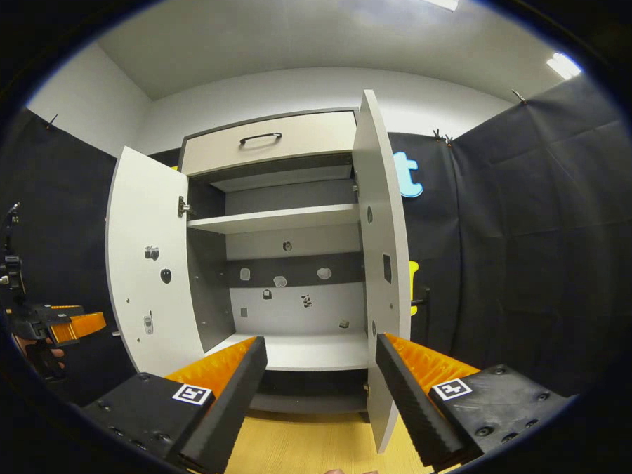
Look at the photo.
- Report the depth value at the surface at (297, 282).
- 0.644m
- How far into the scene is the surface at (235, 376), counting from the camera?
- 0.082m
- Need the farther of the surface at (331, 324) and the surface at (423, 182) from the camera.
- the surface at (423, 182)
- Is the gap between the camera and the surface at (255, 312) smaller than 1m? (Y/N)
- Y
- Taking depth into account, what's the distance between the surface at (331, 324) and the surface at (214, 120)?
- 1.370m
